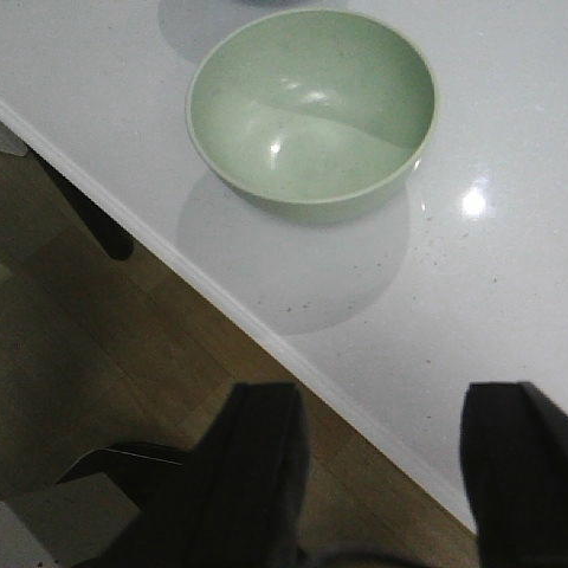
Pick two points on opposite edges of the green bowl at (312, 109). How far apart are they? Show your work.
Physical size ≈ 12.9 cm
Opposite edges: (194, 80), (426, 135)
Apparent size = √((426 − 194)² + (135 − 80)²) = 238 px
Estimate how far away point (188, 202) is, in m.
0.35
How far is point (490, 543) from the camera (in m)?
0.09
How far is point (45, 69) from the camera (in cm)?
40.1
